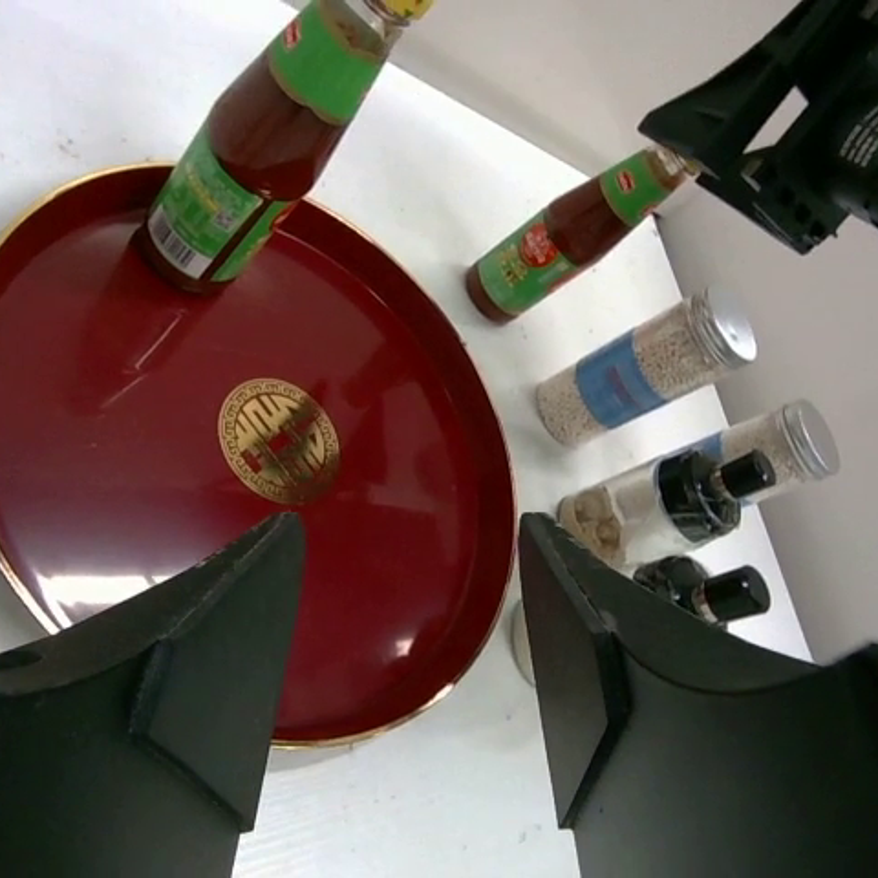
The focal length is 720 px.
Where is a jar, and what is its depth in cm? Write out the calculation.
Position in the image: (690, 346)
Edges: (544, 425), (743, 317)
Span in pixels = √((743 - 544)² + (425 - 317)²) = 226 px
Actual span ≈ 15.6 cm
Depth = focal length × actual span / span in pixels = 720 × 15.6 / 226 = 49.7 cm
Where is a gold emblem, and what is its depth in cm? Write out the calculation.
Position in the image: (280, 443)
Edges: (230, 392), (326, 488)
Span in pixels = √((326 - 230)² + (488 - 392)²) = 136 px
Actual span ≈ 7.0 cm
Depth = focal length × actual span / span in pixels = 720 × 7.0 / 136 = 37.1 cm
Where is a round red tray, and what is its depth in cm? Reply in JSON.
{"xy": [134, 419], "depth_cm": 32.1}
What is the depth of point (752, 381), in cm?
83.1
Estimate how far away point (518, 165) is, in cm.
68.0
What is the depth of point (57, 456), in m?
0.292
